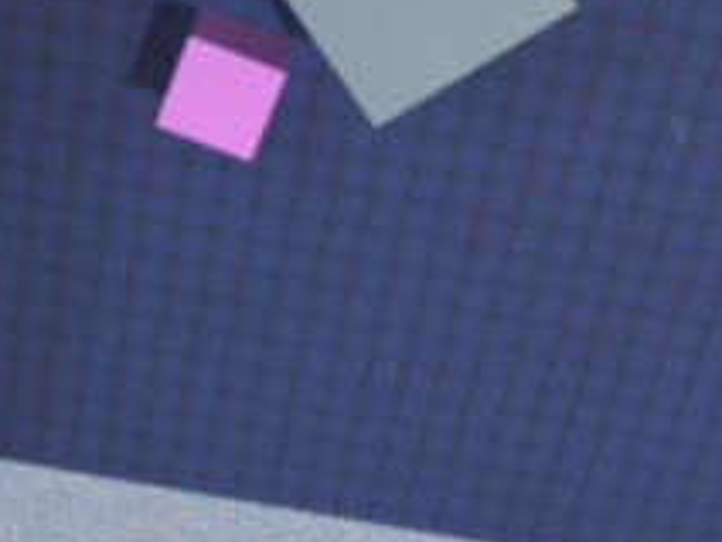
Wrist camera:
Q: What is the depth value of the cube at column 226, row 83?
[a] 64.0 cm
[b] 38.0 cm
[c] 22.6 cm
[d] 13.4 cm
A: b
Q: Give the depth of the surface at column 652, row 226 relative to the camera.
[a] 42.9 cm
[b] 6.9 cm
[c] 23.4 cm
[d] 12.7 cm
A: a
Q: Along the viewing direction, how far away is the surface at column 59, row 308?
[a] 129.6 cm
[b] 221.1 cm
[c] 44.5 cm
[d] 76.0 cm
A: c
Q: From this vantage point, how far off is the surface at column 713, row 189?
[a] 21.5 cm
[b] 42.3 cm
A: b
